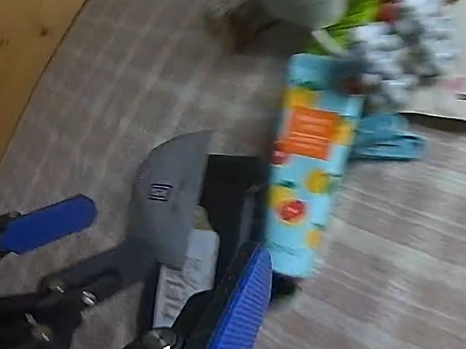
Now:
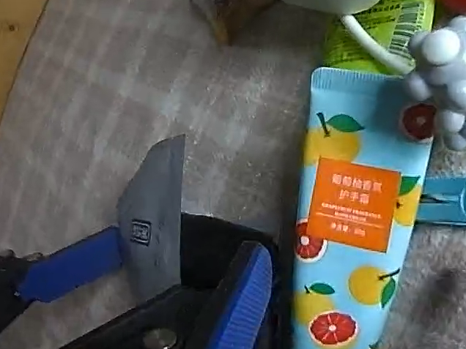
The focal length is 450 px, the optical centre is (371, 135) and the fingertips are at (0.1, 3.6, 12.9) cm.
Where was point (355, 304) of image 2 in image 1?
[307, 193]
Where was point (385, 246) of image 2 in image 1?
[329, 157]
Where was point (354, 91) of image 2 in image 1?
[317, 68]
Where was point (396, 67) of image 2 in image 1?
[345, 60]
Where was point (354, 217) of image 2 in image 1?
[311, 139]
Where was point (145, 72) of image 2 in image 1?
[167, 71]
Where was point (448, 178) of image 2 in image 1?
[372, 121]
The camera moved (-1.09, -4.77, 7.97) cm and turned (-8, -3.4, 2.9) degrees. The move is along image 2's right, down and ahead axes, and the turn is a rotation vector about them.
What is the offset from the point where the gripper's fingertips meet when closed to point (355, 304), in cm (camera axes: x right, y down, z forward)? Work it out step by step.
Match in image 1: (307, 193)
Lens distortion: small
Corrected for the turn = (307, 193) rotated by (8, 3.4, -2.9) degrees = (336, 132)
Disparity in y = 132 − 304 = -172 px
Pixels from centre = 132 − 135 = -3 px
Depth = (focal length × move down − pixels from centre × move ahead) / disparity = (450 × (-4.77) − (-3) × 7.97) / (-172) = (-2146.5 − (-23.91)) / (-172) = -2122.59 / (-172) = 12.3 cm
Right of the camera ≈ -0.5 cm
Down from the camera ≈ 4.9 cm
Offset = (right, down, depth) − fingertips = (-0.5, 4.9, 12.3) − (0.1, 3.6, 12.9) = (-0.6, 1.3, -0.6) cm
Between the fingers? maybe
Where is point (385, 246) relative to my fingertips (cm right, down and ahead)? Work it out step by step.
Match in image 1: (329, 157)
Lens distortion: small
Corrected for the turn = (329, 157) rotated by (8, 3.4, -2.9) degrees = (355, 96)
Disparity in y = 96 − 246 = -150 px
Pixels from centre = 96 − 135 = -39 px
Depth = (focal length × move down − pixels from centre × move ahead) / disparity = (450 × (-4.77) − (-39) × 7.97) / (-150) = (-2146.5 − (-310.83)) / (-150) = -1835.67 / (-150) = 12.2 cm
Right of the camera = (x − centre x) × depth / focal length = (385 − 371) × 12.2 / 450 = 0.4 cm
Down from the camera = (y − centre y) × depth / focal length = (246 − 135) × 12.2 / 450 = 3.0 cm
Offset = (right, down, depth) − fingertips = (0.4, 3.0, 12.2) − (0.1, 3.6, 12.9) = (0.3, -0.6, -0.7) cm
Between the fingers? yes
